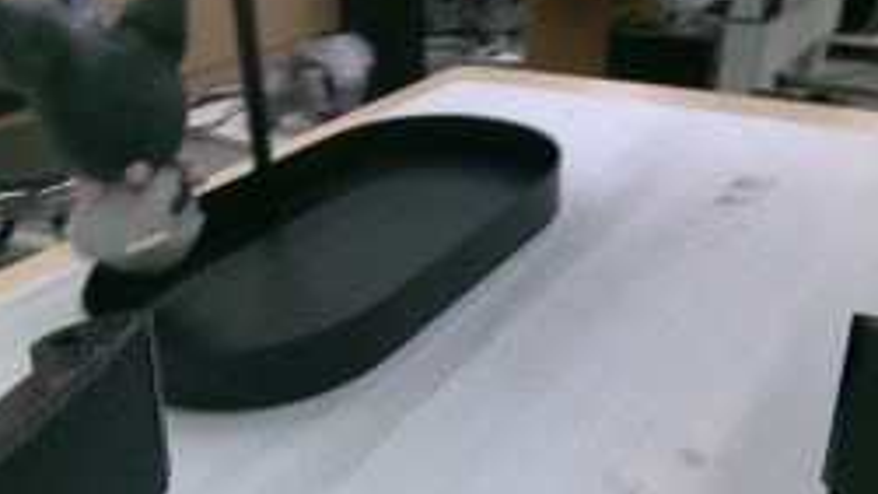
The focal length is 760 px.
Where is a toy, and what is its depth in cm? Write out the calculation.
Position in the image: (96, 78)
Opposite edges: (78, 23), (118, 268)
Size in pixels = √((118 - 78)² + (268 - 23)²) = 248 px
Real size ≈ 9.9 cm
Distance = focal length · real size / size in pixels = 760 · 9.9 / 248 = 30.3 cm
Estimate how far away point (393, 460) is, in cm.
27.2
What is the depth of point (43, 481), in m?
0.067
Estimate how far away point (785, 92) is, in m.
2.485
